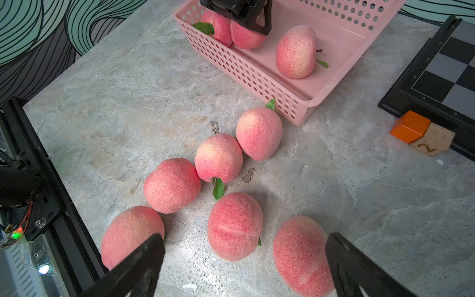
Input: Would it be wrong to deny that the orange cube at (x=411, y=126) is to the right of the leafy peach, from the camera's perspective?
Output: yes
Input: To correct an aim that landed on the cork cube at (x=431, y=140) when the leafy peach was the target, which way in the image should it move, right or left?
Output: left
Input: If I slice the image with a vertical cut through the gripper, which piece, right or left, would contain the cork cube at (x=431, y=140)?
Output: right
